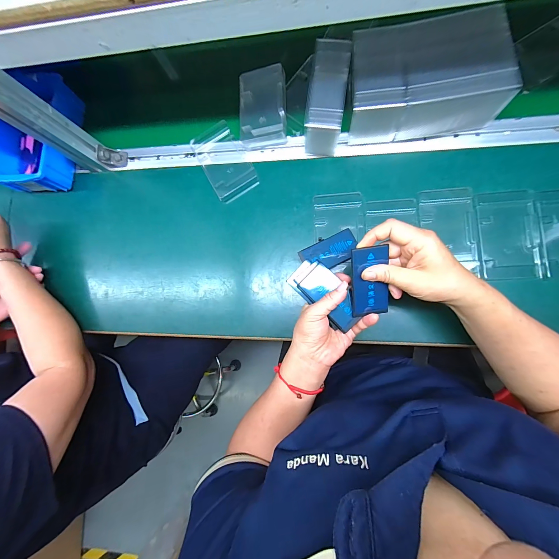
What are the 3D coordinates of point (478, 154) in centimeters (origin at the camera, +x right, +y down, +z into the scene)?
(30.2, -19.0, 40.2)

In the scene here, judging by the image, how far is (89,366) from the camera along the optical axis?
45.2 cm

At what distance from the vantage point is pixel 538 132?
405 millimetres

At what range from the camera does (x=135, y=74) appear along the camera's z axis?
65.1 cm

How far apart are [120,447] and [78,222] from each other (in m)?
0.450

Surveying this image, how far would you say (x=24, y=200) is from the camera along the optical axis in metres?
0.517

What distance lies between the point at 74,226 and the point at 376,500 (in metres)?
0.616

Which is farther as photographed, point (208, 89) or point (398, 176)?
point (208, 89)

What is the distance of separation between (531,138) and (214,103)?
2.528ft

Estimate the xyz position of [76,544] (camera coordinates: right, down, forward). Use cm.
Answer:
(-83.7, 109.2, 109.5)

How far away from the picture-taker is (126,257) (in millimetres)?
474

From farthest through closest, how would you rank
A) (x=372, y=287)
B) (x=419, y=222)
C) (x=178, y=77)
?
1. (x=178, y=77)
2. (x=419, y=222)
3. (x=372, y=287)

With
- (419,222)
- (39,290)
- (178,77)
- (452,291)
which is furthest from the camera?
(178,77)

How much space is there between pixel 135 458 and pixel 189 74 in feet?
3.141

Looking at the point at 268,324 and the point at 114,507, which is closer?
the point at 268,324

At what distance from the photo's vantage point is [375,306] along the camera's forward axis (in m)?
0.332

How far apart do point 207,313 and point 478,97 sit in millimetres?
492

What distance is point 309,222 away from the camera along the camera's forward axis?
16.75 inches

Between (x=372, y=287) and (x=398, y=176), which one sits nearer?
(x=372, y=287)

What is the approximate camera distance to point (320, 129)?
1.229 feet

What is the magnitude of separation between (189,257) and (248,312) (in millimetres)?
144

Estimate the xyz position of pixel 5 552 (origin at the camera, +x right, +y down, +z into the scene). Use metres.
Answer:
(-0.308, 0.307, 0.298)

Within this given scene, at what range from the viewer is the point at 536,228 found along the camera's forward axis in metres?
0.378
